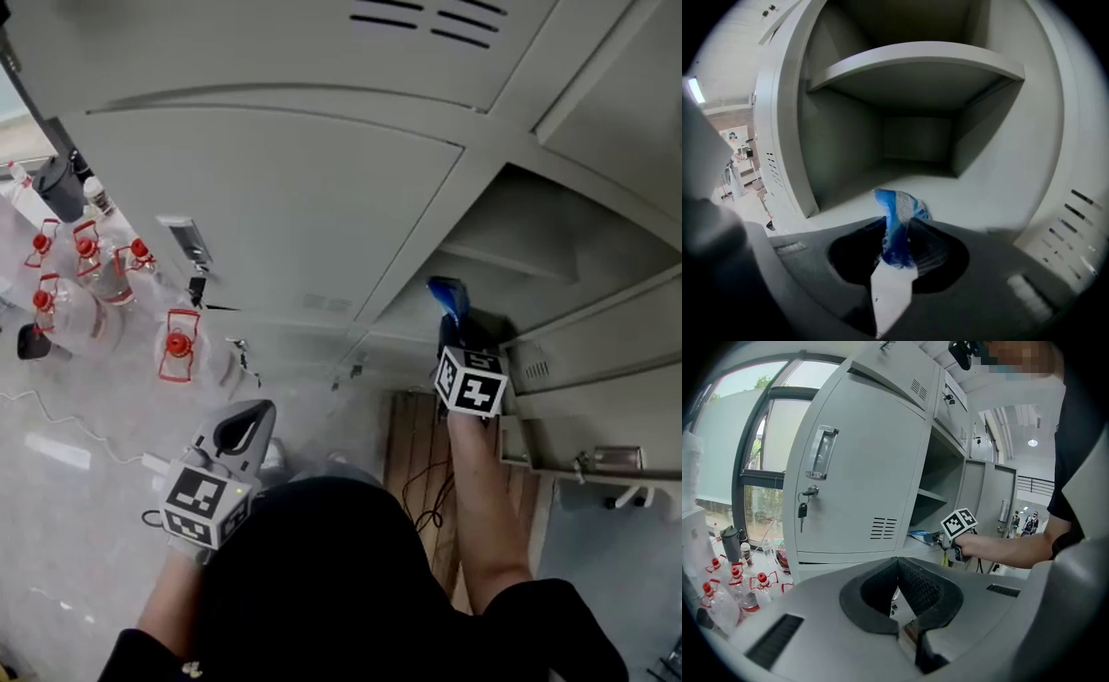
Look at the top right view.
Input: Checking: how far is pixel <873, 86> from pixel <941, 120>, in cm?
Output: ~33.3 centimetres.
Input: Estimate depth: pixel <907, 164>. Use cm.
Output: ~40.2 centimetres.
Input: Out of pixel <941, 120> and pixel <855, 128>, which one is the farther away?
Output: Pixel <941, 120>.
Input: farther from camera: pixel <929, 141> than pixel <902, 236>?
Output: Yes.
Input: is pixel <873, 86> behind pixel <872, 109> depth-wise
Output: No.
